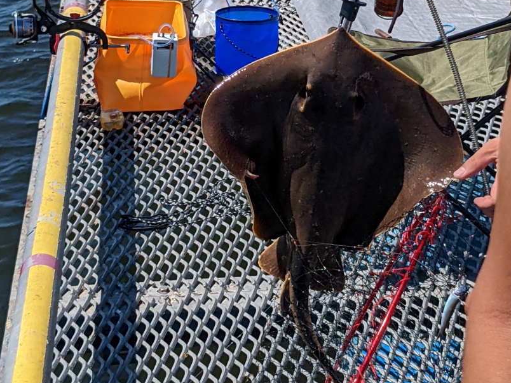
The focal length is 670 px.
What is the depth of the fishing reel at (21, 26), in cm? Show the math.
Edges: (19, 12), (19, 44)
Physical size: about 16.8 cm
Apparent size = 44 - 12 = 32 px
Depth = focal length * physical size / apparent size = 670 * 16.8 / 32 = 351.8 cm
